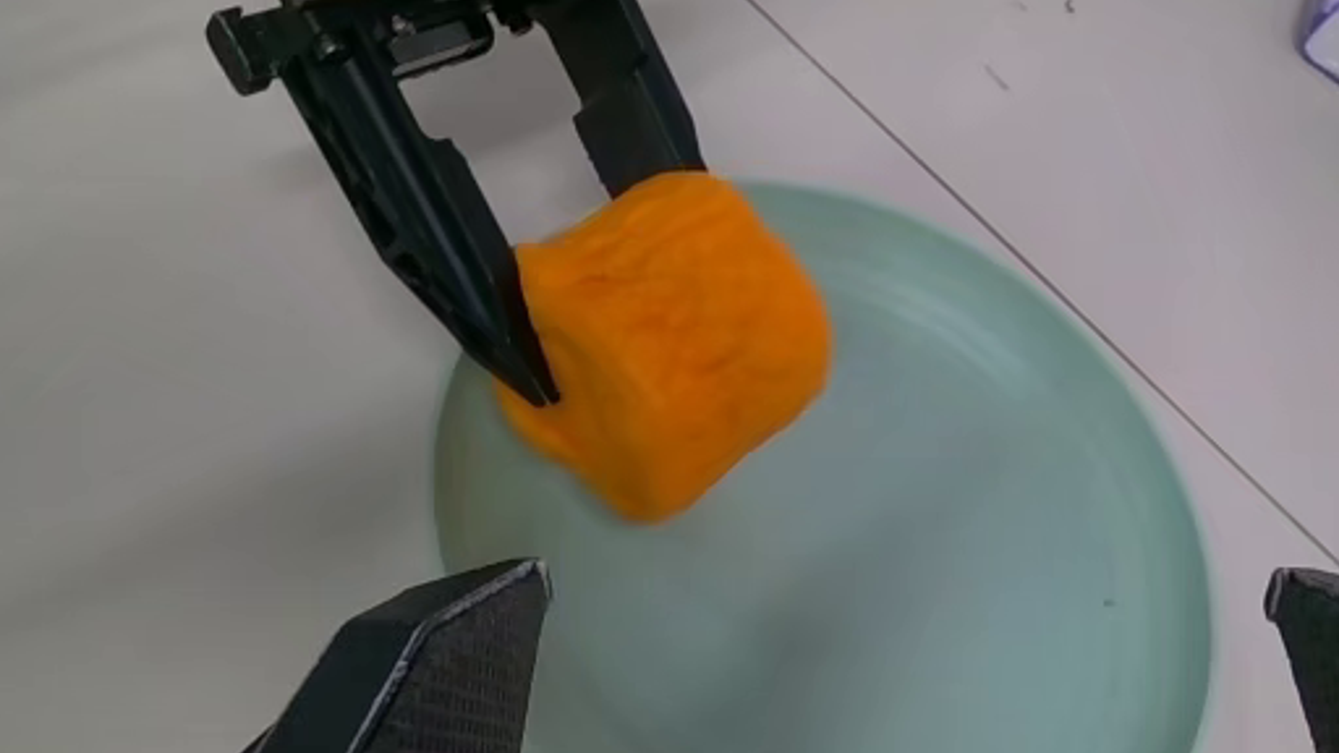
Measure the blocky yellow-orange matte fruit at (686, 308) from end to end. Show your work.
Real size ≈ 6.9 cm
Endpoints: (528, 440), (773, 236)
Size in pixels = sqrt((773 - 528)^2 + (440 - 236)^2) = 319 px
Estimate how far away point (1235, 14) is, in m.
0.514
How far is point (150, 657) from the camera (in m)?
0.202
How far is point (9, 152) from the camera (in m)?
0.247
